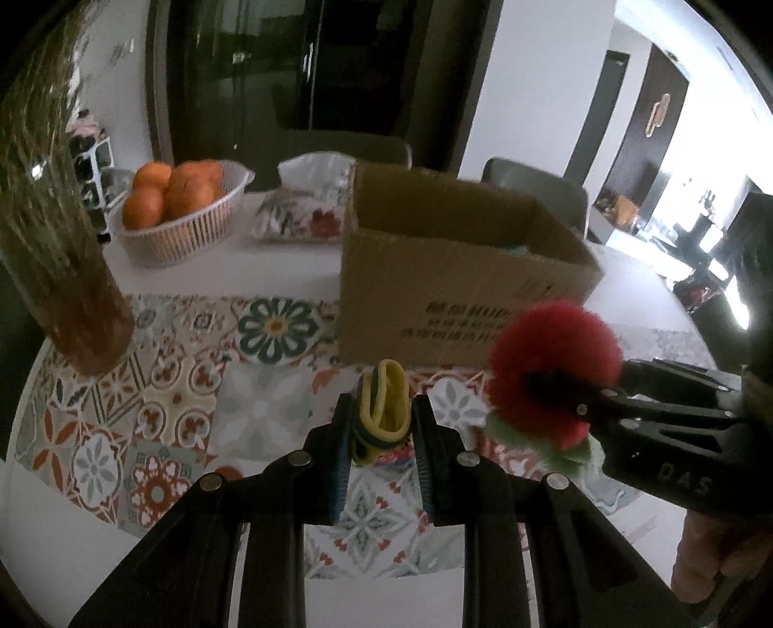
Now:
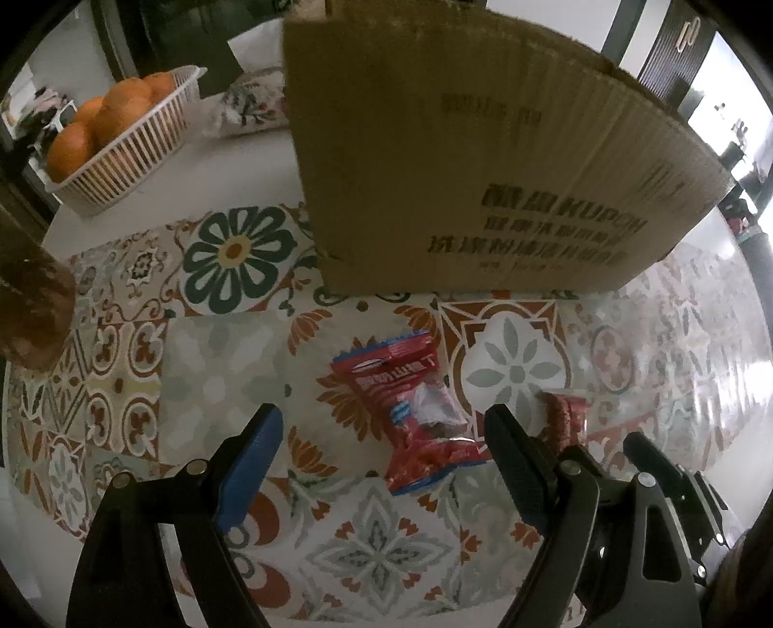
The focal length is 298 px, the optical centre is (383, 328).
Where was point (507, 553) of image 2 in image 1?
[452, 532]
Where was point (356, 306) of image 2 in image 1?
[355, 369]
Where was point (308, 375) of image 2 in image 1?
[324, 405]
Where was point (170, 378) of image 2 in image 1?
[225, 398]
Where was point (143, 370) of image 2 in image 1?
[202, 391]
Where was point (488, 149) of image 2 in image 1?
[426, 287]
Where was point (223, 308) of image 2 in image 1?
[269, 361]
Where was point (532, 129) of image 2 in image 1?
[446, 277]
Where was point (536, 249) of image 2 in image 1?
[461, 336]
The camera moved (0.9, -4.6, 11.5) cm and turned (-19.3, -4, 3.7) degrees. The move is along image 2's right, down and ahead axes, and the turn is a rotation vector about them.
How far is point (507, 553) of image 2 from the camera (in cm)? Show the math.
Same point in image 1: (452, 532)
Lens distortion: too large to triangulate
Depth ≈ 13.1 cm
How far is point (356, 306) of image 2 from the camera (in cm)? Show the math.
Same point in image 1: (355, 369)
Lens distortion: small
Corrected for the turn = (355, 369) rotated by (19.3, 4, -3.7) degrees = (375, 269)
Shift in y = 269 - 306 = -37 px
Pixels from centre = 269 - 328 = -59 px
Depth = (focal length × move down - pixels from centre × move ahead) / shift = (298 × (-4.6) - (-59) × 11.5) / (-37) = (-1370.8 - (-678.5)) / (-37) = -692.3 / (-37) = 18.7 cm
